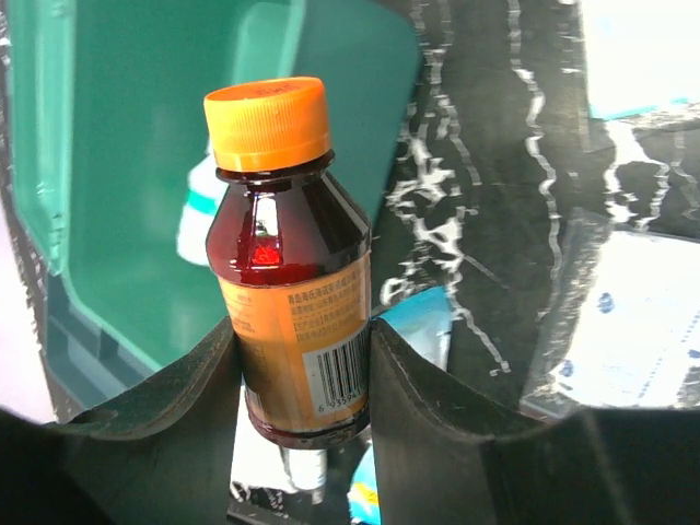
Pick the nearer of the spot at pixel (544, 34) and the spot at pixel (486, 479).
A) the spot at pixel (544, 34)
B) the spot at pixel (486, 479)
B
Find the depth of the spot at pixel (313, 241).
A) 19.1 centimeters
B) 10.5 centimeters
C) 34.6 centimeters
B
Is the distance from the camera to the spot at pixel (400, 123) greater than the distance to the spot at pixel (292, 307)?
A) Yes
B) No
A
